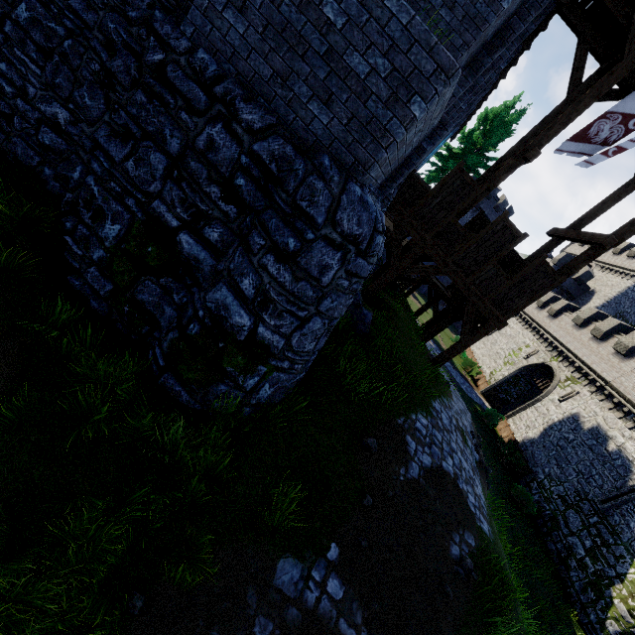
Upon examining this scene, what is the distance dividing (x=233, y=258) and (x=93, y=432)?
3078 millimetres

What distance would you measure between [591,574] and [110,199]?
2437cm

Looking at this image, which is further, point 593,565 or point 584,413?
point 584,413

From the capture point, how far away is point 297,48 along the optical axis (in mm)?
4484

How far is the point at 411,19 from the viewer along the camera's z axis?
13.4 ft

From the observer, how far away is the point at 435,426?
859 cm

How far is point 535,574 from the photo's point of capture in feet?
46.9

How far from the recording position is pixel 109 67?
16.1 ft

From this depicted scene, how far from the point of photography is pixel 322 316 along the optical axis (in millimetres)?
5297

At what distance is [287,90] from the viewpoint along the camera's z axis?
468cm

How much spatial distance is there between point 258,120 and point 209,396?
4339 millimetres

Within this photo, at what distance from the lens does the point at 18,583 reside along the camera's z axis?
3141 millimetres

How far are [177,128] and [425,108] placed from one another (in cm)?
370

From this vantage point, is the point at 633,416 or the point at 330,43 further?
the point at 633,416

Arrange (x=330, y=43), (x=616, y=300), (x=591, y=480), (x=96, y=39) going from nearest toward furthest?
(x=330, y=43) < (x=96, y=39) < (x=591, y=480) < (x=616, y=300)

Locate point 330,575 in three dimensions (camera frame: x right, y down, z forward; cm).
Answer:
(21, 398, 489)

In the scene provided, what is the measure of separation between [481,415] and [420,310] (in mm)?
12761

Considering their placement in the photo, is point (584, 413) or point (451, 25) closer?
point (451, 25)

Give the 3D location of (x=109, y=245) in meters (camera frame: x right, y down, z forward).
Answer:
(-3.53, -1.22, 5.39)

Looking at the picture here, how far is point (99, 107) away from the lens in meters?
5.09

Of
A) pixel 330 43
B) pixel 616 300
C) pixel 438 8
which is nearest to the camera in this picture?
pixel 330 43

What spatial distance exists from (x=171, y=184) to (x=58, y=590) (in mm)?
5207

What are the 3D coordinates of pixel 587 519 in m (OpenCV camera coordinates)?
(14.70, 10.98, 17.27)
